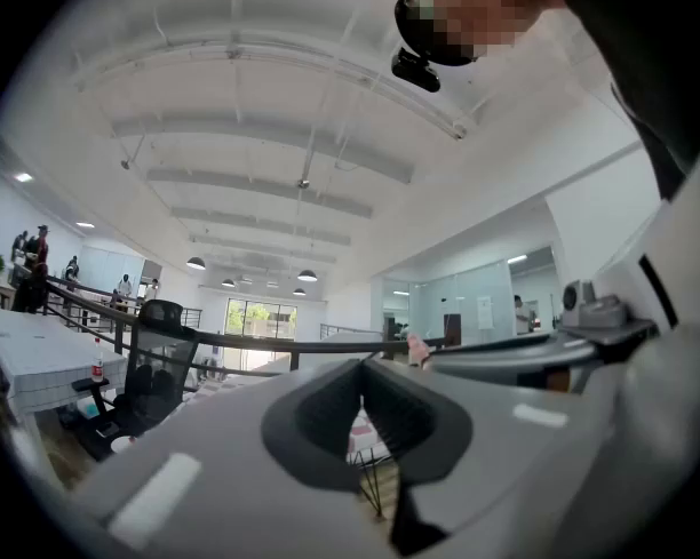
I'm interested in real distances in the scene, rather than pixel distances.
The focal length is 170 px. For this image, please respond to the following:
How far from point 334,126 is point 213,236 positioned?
194.19 inches

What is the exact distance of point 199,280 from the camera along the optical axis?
5244 mm

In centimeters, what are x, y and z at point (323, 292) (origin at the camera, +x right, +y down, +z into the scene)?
(-101.5, 47.9, 647.0)

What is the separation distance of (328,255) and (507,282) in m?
5.141

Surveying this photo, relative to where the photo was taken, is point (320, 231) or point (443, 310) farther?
point (320, 231)

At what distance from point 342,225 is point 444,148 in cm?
310.4

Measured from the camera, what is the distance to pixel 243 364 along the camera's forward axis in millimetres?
5585

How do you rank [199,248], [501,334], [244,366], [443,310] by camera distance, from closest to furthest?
[501,334]
[443,310]
[199,248]
[244,366]

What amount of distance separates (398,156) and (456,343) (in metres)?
2.796

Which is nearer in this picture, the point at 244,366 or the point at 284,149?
the point at 284,149

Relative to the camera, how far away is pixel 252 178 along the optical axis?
291.7cm

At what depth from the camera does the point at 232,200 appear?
3.433m

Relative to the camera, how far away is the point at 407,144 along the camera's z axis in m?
2.076

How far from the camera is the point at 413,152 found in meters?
2.207

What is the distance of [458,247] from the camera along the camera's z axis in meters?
2.369

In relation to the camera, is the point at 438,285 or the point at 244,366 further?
the point at 244,366

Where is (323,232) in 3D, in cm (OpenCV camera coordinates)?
(-79.7, -138.2, 494.7)

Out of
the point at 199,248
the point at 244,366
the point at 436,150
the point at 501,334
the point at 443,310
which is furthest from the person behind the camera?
the point at 244,366

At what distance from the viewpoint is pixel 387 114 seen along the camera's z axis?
1.651m

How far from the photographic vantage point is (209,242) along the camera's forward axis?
4.483 meters

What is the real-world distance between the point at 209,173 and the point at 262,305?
4.373m

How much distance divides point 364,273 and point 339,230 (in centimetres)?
151.2

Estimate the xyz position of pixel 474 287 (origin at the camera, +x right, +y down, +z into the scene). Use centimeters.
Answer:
(272.5, 19.2, 329.1)
